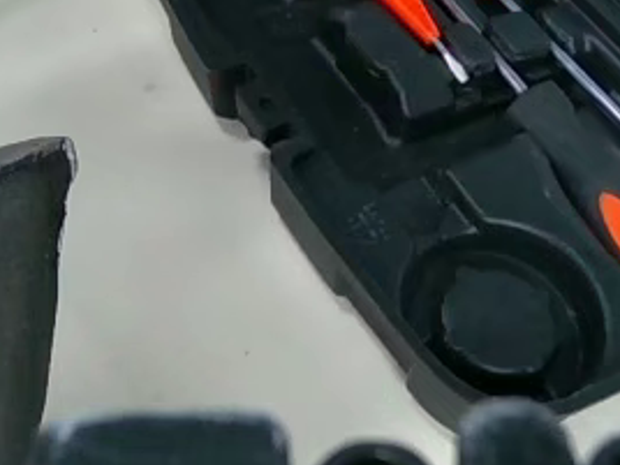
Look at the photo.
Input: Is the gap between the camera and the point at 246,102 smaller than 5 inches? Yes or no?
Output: No.
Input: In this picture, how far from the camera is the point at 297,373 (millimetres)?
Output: 258 millimetres.
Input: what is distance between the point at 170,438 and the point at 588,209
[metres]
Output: 0.242 metres.
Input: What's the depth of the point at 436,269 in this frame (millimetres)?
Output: 264 millimetres.
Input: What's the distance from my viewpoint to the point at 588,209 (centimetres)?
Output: 27.6 centimetres.
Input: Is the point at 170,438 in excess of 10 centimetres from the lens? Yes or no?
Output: No.
